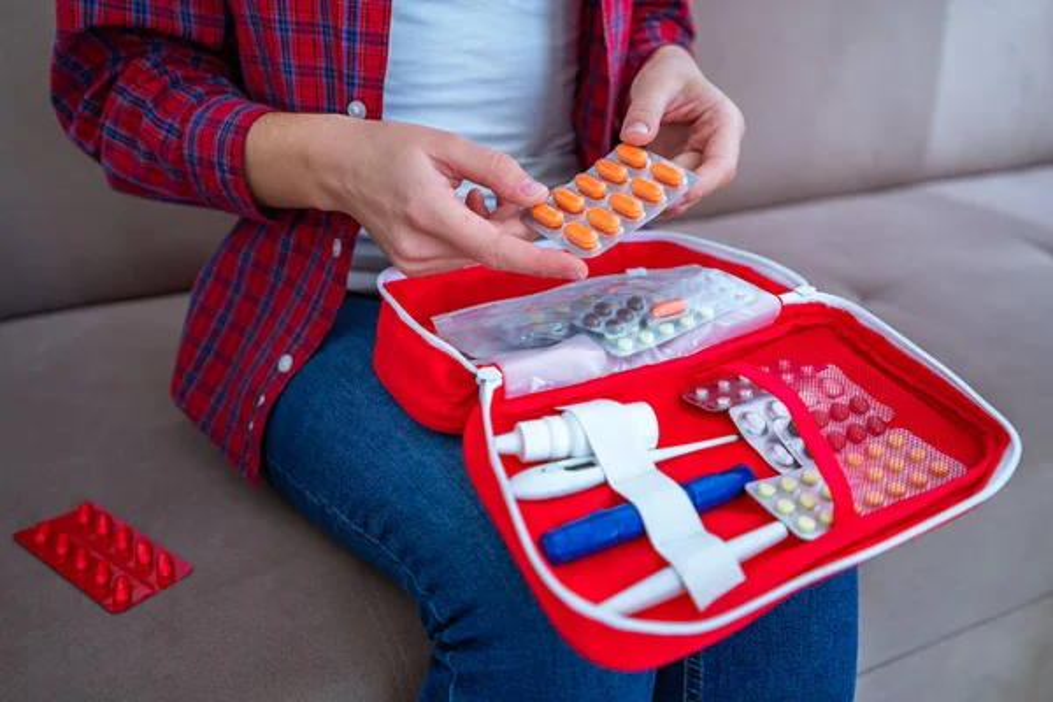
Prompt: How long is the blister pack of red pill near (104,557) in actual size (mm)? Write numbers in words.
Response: Ninety-six millimetres.

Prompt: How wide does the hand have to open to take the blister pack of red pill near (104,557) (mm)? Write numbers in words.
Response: Forty-seven millimetres.

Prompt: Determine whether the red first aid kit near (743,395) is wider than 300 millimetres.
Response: No.

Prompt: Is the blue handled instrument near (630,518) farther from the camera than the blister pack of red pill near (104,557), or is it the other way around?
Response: The blister pack of red pill.

